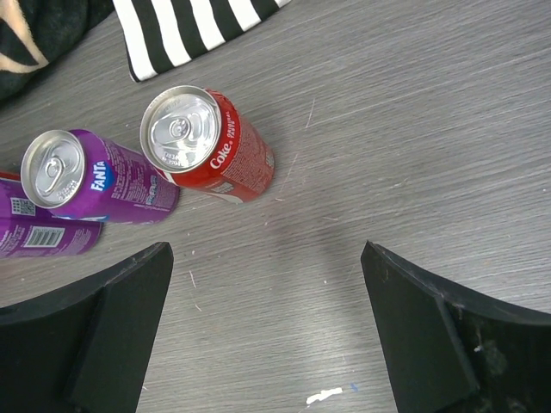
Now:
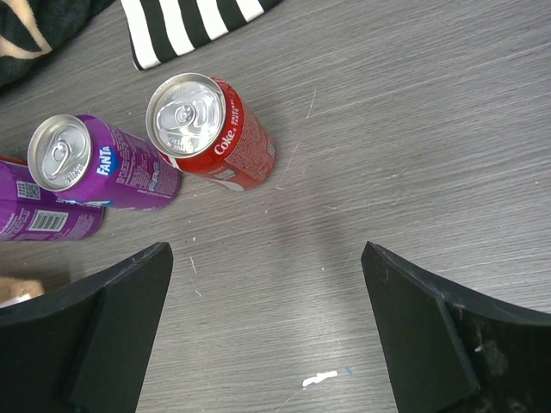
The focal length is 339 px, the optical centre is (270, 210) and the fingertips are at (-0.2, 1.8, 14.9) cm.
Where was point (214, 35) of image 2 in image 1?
[211, 45]
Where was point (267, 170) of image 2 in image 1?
[266, 182]
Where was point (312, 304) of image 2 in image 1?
[314, 318]
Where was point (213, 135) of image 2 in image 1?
[208, 148]
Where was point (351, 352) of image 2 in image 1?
[356, 368]
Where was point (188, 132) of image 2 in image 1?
[183, 146]
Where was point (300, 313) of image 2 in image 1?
[303, 328]
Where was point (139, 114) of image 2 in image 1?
[137, 126]
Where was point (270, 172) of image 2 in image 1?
[270, 183]
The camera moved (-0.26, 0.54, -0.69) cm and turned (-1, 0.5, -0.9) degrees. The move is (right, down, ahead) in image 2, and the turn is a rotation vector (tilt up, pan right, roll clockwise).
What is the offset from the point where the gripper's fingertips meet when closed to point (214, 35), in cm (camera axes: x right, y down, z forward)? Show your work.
In image 1: (211, 45)
Lens distortion: small
With the camera's turn undone = (211, 45) rotated by (1, -0.5, 0.9) degrees = (210, 36)
Shift in x = 210 - 214 = -4 px, too small to triangulate
Estimated depth ~ 32.6 cm
Right of the camera ~ -5.4 cm
Down from the camera ~ -17.0 cm
From the fingertips = (right, down, depth) - fingertips = (-5.4, -17.0, 32.6) - (-0.2, 1.8, 14.9) = (-5.2, -18.8, 17.7) cm
Between the fingers? no
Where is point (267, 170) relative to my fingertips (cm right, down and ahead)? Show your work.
In image 1: (266, 182)
Lens distortion: small
With the camera's turn undone = (266, 182) rotated by (1, -0.5, 0.9) degrees = (264, 176)
Shift in y = 176 - 170 = 6 px, too small to triangulate
Estimated depth ~ 29.1 cm
Right of the camera = (x - centre x) * depth / focal length = (267 - 270) * 29.1 / 339 = -0.3 cm
Down from the camera = (y - centre y) * depth / focal length = (170 - 210) * 29.1 / 339 = -3.4 cm
From the fingertips = (right, down, depth) - fingertips = (-0.3, -3.4, 29.1) - (-0.2, 1.8, 14.9) = (-0.1, -5.2, 14.2) cm
Between the fingers? no
